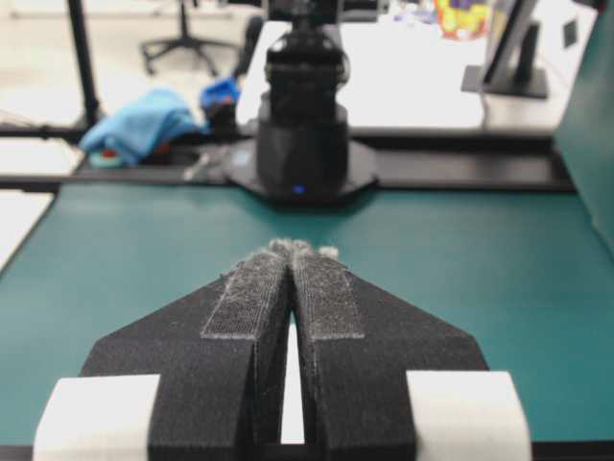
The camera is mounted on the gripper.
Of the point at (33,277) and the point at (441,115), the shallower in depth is the point at (33,277).
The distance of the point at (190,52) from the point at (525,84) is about 2.640 m.
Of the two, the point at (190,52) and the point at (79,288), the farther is the point at (190,52).
